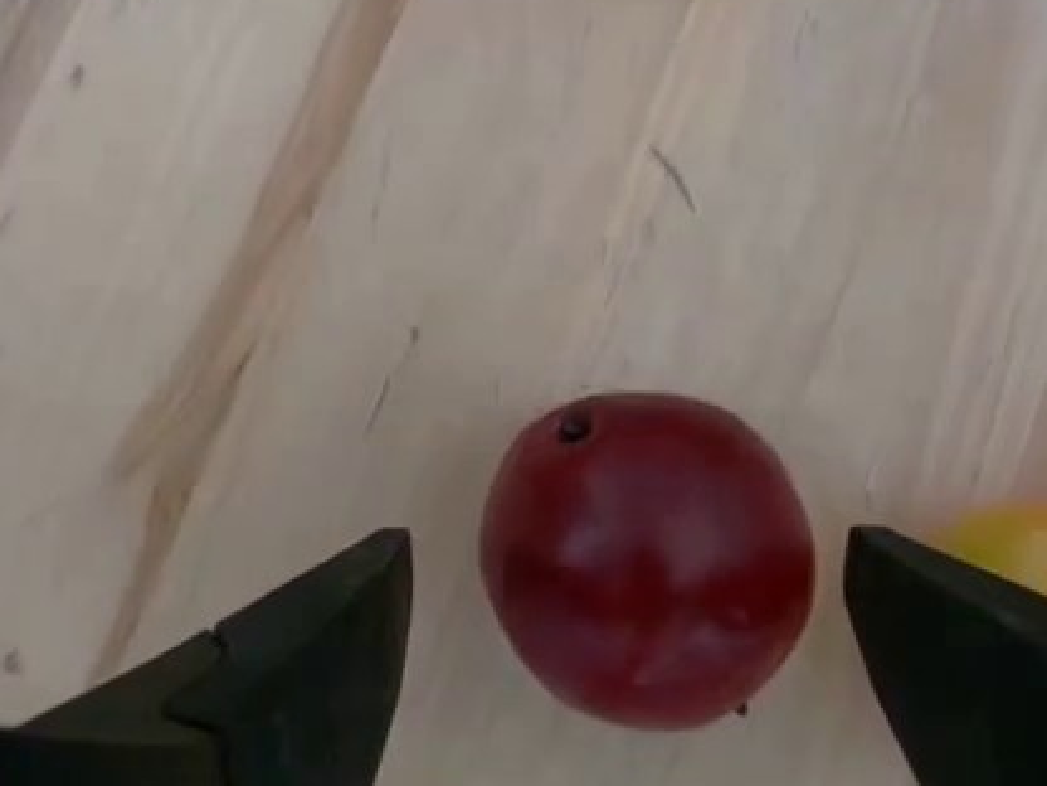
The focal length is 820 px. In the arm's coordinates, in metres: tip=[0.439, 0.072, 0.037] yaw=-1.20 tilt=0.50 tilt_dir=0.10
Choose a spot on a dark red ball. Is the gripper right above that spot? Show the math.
Dark red ball: at (648, 532)
Spot straight below the gripper: (627, 556)
Error right in the image ≈ 0.001 m
Error up in the image ≈ 0.004 m
Image right, in the arm's axes = (cos(yaw), sin(yaw)) = (cos(-1.20), sin(-1.20)) = (0.362, -0.932)
Image up, in the arm's axes = (-sin(yaw), cos(yaw)) = (0.932, 0.362)
Move = error right × image right + error up × image up = 0.001 × (0.362, -0.932) + 0.004 × (0.932, 0.362) = (0.004, 0.001) m
Target = tip + move = (0.439, 0.072) + (0.004, 0.001) = (0.443, 0.073) m
Distance to move = √(0.004² + 0.001²) = 0.004 m
Lined up (within 0.02 m)? 0.004 < 0.02, so yes
